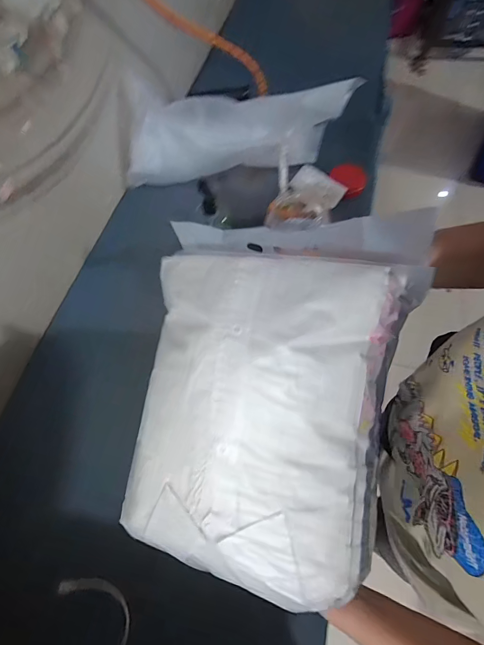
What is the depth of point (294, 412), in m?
0.30
